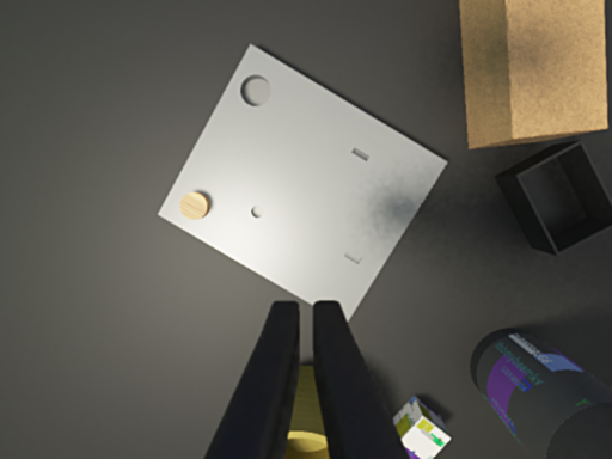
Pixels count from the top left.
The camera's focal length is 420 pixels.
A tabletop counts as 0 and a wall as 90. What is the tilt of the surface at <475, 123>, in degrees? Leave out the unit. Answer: 90
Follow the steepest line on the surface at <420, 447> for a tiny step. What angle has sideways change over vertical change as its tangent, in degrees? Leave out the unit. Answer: 90
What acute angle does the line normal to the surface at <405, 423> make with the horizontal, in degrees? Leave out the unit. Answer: 0
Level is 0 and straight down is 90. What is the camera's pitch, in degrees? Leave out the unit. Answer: 83
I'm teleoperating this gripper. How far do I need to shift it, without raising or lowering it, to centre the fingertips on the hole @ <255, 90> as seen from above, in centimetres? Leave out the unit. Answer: 12.5
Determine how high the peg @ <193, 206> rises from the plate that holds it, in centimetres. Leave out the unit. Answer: 1.0
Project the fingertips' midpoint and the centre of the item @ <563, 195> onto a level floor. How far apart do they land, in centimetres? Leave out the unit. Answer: 18.1
